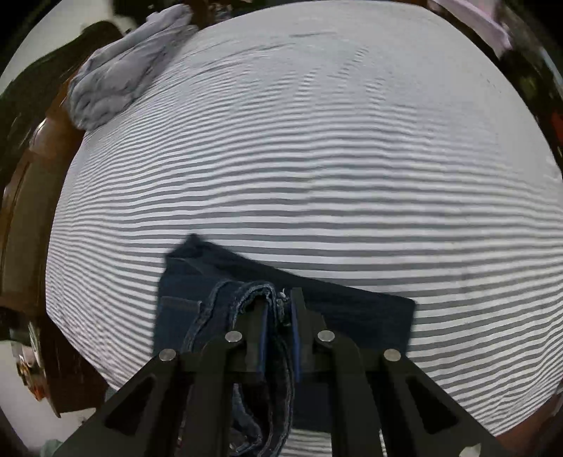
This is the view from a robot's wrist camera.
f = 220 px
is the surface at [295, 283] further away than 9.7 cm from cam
yes
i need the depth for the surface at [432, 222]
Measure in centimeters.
20.8
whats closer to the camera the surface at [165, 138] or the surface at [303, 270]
surface at [303, 270]
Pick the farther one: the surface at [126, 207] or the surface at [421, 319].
surface at [126, 207]
